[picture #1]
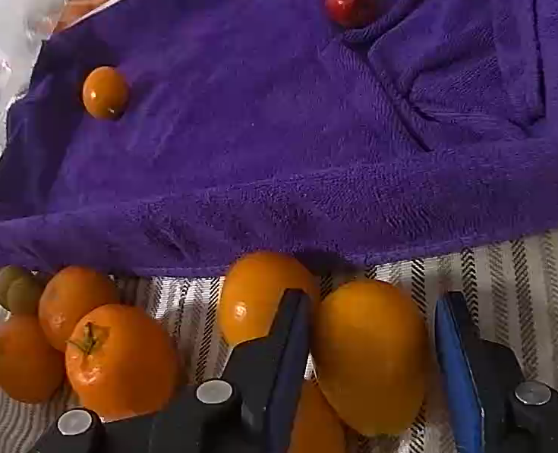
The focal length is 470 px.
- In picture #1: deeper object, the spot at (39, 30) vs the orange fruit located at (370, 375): the spot at (39, 30)
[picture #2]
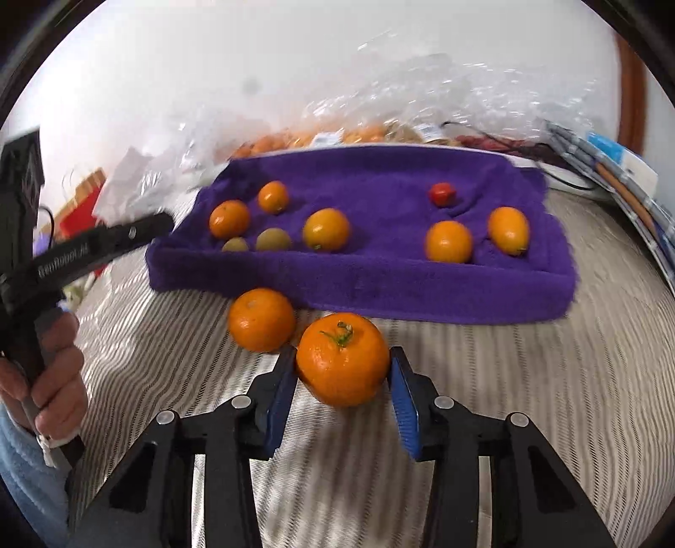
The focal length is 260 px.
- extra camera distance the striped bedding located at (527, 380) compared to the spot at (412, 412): 4 cm
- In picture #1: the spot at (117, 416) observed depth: 15 cm
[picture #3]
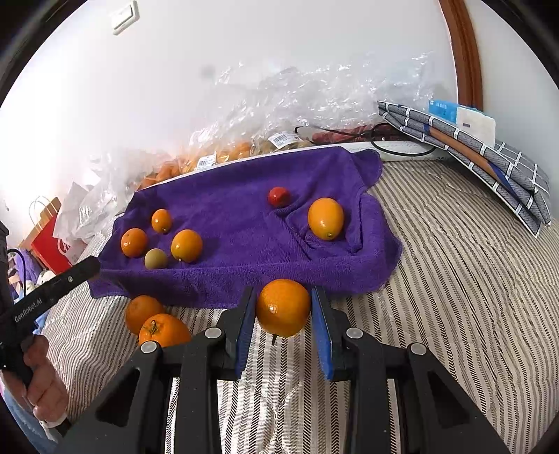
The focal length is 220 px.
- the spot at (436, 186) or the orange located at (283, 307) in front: the orange located at (283, 307)
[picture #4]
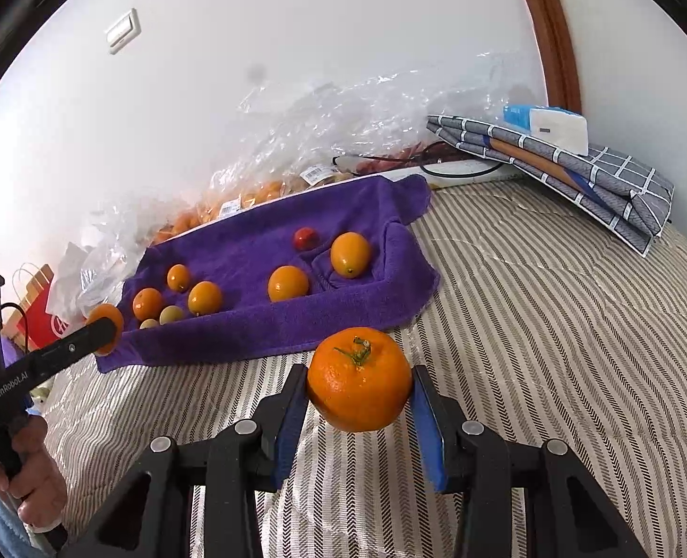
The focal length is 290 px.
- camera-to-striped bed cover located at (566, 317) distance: 14 cm
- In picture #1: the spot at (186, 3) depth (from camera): 30 cm
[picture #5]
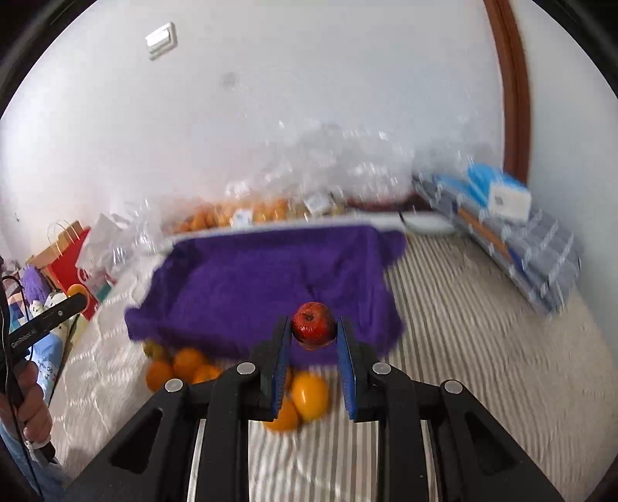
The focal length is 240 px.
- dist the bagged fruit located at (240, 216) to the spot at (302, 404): 39 cm
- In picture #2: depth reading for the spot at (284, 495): 9 cm
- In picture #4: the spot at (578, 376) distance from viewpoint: 11 cm
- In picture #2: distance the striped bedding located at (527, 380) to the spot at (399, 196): 20 cm
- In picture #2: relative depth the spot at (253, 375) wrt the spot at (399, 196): -10 cm
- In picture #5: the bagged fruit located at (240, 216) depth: 47 cm
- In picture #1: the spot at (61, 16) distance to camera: 38 cm
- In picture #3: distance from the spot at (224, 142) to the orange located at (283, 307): 39 cm
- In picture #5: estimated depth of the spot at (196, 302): 32 cm
